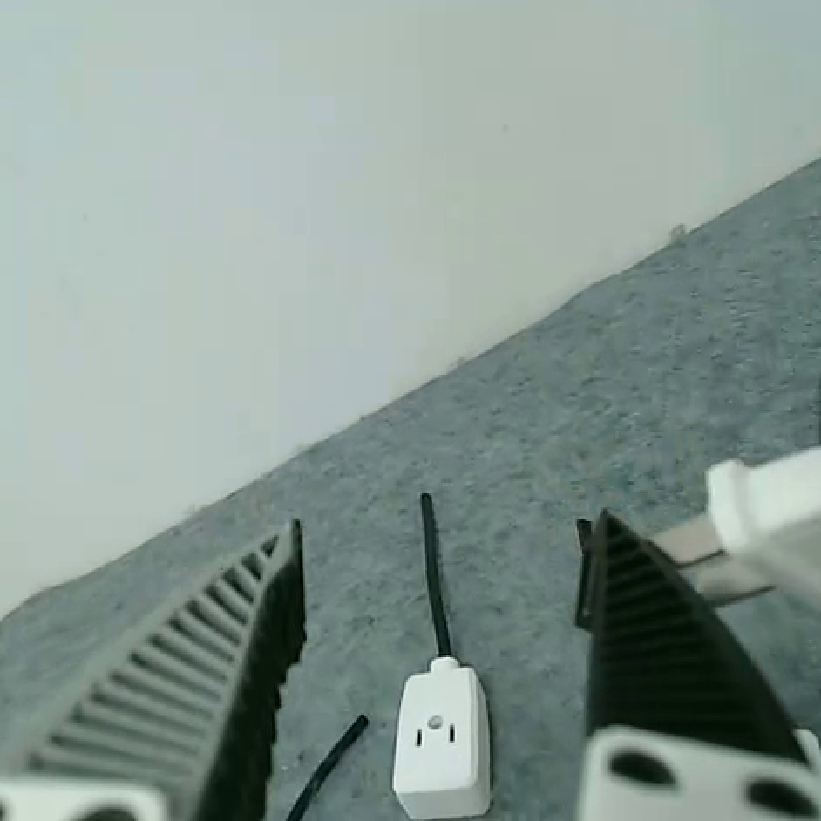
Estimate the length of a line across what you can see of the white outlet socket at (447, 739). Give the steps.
True span ≈ 3.2 cm
Opposite edges: (396, 739), (488, 739)
Span in the image = 488 − 396 = 92 px
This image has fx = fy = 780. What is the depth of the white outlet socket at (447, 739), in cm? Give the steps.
Distance from the camera = focal length × true span ÷ span in the image = 780 × 3.2 ÷ 92 = 27.1 cm
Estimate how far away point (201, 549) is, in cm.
46.8
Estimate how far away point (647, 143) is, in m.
0.547
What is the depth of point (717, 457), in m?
0.363
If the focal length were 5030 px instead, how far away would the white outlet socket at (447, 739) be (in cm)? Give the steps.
Distance from the camera = focal length × true span ÷ span in the image = 5030 × 3.2 ÷ 92 = 175.0 cm
